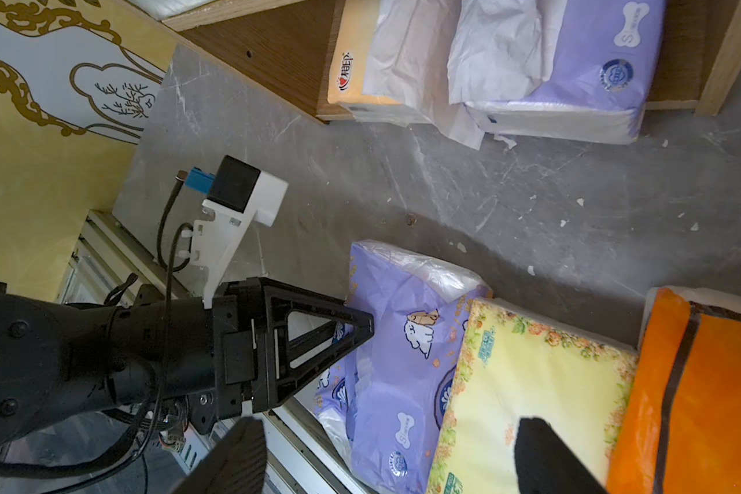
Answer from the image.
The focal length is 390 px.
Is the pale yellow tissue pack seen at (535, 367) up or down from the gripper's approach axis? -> Move down.
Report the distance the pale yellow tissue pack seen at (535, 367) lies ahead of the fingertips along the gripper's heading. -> Around 0.099 m forward.
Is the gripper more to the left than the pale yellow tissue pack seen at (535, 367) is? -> Yep.
